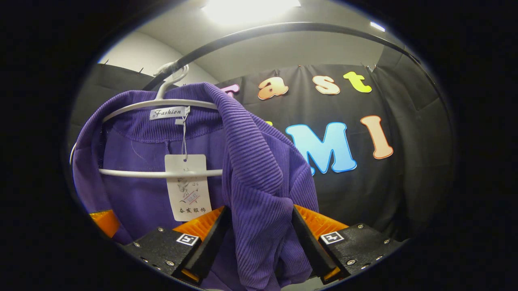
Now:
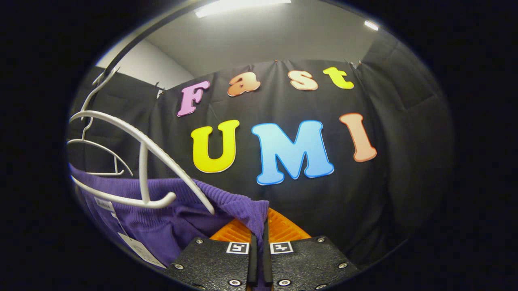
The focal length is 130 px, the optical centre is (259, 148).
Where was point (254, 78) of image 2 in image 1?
[282, 82]
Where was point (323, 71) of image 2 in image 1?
[344, 75]
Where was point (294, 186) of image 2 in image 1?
[323, 179]
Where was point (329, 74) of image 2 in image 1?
[349, 78]
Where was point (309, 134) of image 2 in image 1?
[335, 134]
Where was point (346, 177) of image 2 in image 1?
[367, 172]
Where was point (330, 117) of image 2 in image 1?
[352, 119]
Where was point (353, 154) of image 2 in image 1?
[372, 152]
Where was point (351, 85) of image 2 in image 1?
[369, 89]
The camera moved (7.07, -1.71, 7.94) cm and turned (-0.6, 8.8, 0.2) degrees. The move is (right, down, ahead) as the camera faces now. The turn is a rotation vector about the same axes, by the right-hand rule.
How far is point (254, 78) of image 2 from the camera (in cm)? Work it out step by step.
Match in image 1: (282, 82)
Lens distortion: too large to triangulate
Depth by eye ≈ 76.1 cm
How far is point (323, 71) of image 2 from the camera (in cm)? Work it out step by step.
Match in image 1: (344, 75)
Lens distortion: too large to triangulate
Depth by eye ≈ 68.6 cm
